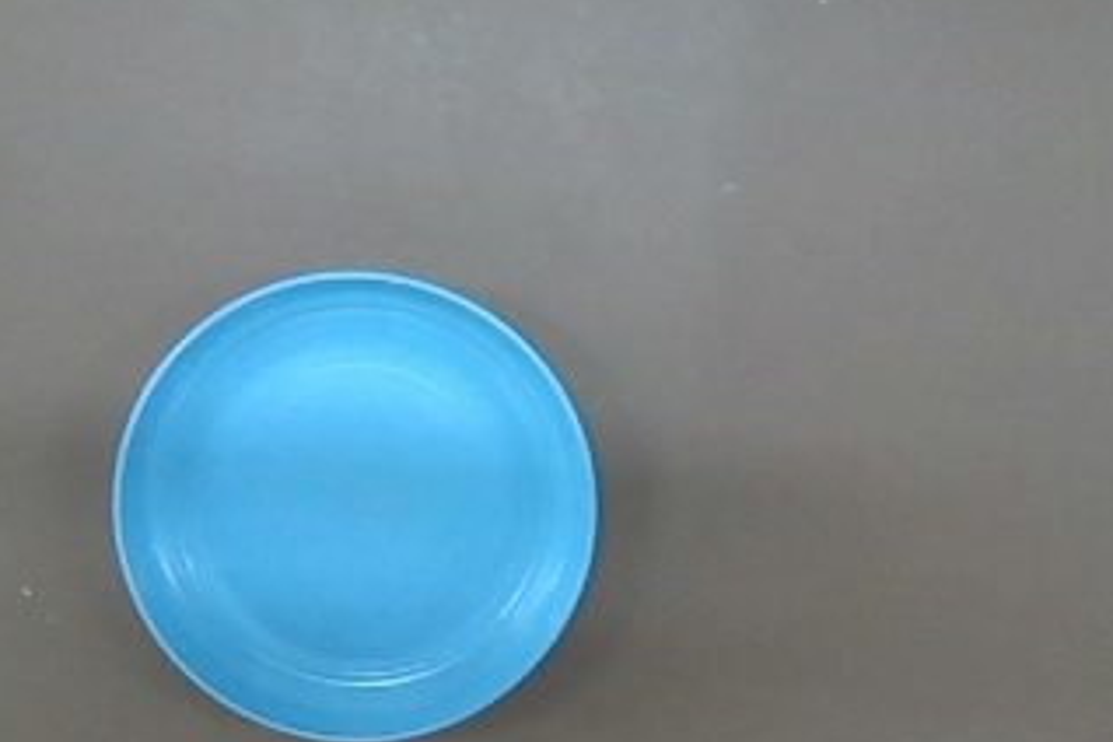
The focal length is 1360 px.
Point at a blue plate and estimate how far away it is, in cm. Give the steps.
Location: (351, 470)
Edge pixels: (113, 507), (593, 507)
Span in the image = 593 − 113 = 480 px
Actual span ≈ 19.7 cm
Depth = focal length × actual span / span in the image = 1360 × 19.7 / 480 = 55.8 cm
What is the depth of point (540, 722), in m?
0.592
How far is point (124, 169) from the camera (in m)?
0.563
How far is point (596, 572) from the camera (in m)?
0.584
